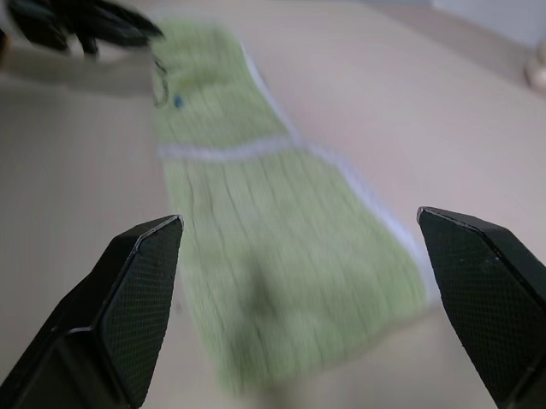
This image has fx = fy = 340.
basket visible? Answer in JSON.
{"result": false}

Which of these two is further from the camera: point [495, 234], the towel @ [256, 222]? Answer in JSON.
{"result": "towel @ [256, 222]"}

